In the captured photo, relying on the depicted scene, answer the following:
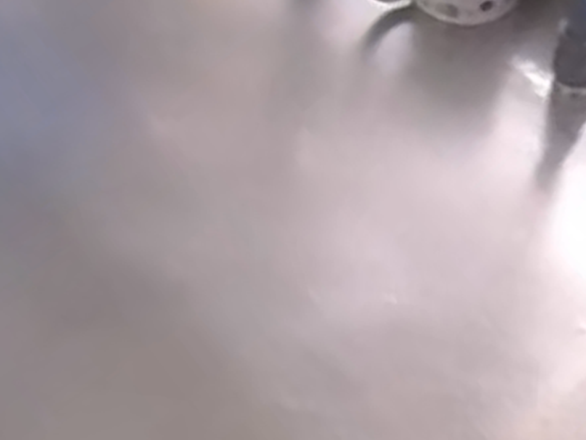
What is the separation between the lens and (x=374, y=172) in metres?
0.681

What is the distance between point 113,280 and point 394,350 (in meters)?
0.163

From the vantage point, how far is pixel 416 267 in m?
0.641

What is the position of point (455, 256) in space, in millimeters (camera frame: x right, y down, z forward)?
(94, 21, 644)

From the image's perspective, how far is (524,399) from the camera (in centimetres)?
59.0

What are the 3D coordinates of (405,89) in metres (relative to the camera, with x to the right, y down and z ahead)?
(0.081, -0.094, 0.799)

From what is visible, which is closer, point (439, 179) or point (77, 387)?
point (77, 387)

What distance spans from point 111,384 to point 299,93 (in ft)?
1.059

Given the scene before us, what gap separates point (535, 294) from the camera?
63.0 centimetres

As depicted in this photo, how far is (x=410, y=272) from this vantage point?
0.639 m

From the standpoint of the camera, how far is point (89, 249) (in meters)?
0.661

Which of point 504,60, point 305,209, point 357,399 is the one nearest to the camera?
point 357,399

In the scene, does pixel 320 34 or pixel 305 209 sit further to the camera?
pixel 320 34

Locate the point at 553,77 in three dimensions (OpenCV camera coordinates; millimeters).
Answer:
(170, -93, 715)

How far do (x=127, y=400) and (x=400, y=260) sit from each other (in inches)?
6.57

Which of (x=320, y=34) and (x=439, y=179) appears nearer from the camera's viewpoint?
(x=439, y=179)

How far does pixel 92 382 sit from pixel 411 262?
0.609 ft

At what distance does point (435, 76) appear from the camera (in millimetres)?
799

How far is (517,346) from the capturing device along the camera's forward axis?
60.9 centimetres

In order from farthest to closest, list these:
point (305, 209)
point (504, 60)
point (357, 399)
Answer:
point (504, 60) → point (305, 209) → point (357, 399)

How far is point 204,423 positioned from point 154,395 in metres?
0.031

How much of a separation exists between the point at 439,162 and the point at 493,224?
0.176ft

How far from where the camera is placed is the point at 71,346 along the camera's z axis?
2.068 feet
